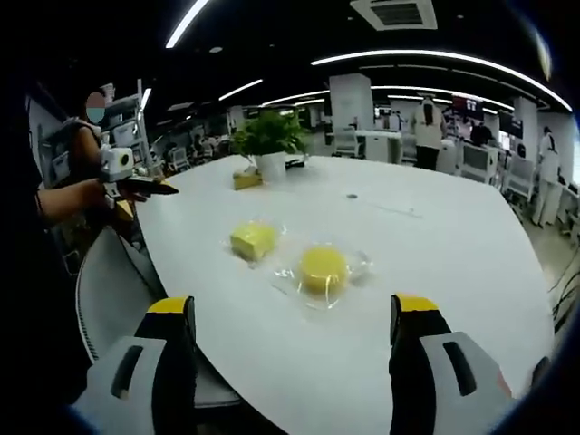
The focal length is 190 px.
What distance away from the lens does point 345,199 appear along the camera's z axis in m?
0.61

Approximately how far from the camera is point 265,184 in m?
0.86

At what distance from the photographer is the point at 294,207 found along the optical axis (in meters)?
0.60

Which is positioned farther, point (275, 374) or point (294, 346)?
point (294, 346)

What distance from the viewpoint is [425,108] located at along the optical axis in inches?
69.10

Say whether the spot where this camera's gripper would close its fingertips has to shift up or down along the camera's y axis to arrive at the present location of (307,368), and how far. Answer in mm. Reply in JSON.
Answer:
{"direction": "down", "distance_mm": 137}

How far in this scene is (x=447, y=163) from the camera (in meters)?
2.07

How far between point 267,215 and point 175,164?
5.17 meters

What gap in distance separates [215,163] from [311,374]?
183.8 cm

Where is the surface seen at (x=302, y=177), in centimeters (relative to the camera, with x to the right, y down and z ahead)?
(5.0, -17.5, 89.0)

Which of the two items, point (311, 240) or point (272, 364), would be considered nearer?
point (272, 364)

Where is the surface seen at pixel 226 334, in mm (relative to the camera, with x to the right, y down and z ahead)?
(-98, 181, 234)

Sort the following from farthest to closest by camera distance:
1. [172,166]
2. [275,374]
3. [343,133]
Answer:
1. [172,166]
2. [343,133]
3. [275,374]

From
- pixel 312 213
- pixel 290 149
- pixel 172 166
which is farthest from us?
pixel 172 166

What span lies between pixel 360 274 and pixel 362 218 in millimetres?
207

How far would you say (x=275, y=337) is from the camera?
22.9 cm

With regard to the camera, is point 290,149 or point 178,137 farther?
point 178,137

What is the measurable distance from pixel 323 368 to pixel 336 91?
5861 millimetres

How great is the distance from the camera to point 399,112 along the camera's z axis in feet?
14.58

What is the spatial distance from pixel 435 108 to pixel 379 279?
266.2cm

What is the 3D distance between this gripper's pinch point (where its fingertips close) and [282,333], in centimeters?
15.8

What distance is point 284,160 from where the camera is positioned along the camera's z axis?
2.945 ft

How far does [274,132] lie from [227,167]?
29.50 inches

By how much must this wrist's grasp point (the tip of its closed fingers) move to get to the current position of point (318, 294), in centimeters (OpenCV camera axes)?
(3.3, 7.6, 16.6)

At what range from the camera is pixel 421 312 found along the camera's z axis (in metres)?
0.07

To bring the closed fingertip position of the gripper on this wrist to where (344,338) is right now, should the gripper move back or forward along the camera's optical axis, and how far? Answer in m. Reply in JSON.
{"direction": "forward", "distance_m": 0.086}

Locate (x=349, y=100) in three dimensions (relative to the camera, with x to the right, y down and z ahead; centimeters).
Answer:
(161.4, -319.5, 450.3)
